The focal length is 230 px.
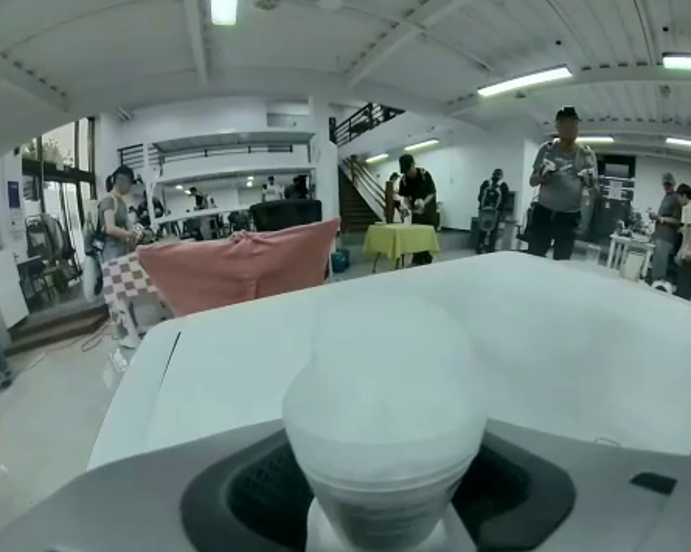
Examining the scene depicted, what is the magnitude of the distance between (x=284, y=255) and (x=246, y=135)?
283.5cm

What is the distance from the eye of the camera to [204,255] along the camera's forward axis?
62.0 centimetres

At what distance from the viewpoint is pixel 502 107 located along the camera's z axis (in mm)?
3729

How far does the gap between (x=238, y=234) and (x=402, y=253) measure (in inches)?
100.35

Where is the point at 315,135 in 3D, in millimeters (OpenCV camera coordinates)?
(-455, -1999, 3176)

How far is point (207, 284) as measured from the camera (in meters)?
0.676

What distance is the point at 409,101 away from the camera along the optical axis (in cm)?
384.9

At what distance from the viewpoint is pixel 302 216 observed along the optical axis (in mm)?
1740

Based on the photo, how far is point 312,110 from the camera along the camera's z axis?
3.383 metres

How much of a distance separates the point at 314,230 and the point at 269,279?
21.3cm

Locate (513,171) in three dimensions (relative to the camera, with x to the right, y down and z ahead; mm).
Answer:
(3658, -2467, 4333)

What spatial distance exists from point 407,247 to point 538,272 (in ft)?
8.712

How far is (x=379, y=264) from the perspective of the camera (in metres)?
3.933

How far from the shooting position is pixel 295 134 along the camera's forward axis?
9.725ft

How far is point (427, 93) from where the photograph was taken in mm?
3776

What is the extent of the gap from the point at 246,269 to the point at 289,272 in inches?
5.64

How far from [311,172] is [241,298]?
3148mm

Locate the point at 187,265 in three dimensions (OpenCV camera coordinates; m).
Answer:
(-0.451, -0.035, 0.628)
